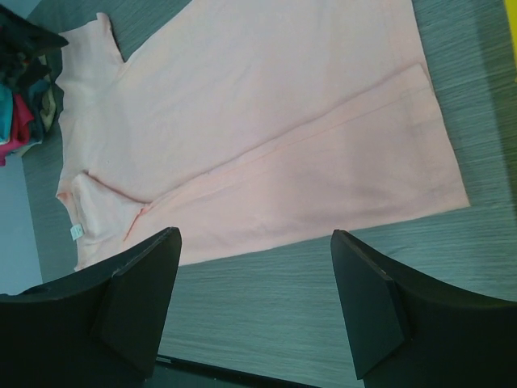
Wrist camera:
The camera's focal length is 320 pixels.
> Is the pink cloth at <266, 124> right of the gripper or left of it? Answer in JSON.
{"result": "right"}
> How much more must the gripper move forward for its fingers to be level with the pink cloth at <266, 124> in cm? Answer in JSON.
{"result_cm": 21.1}
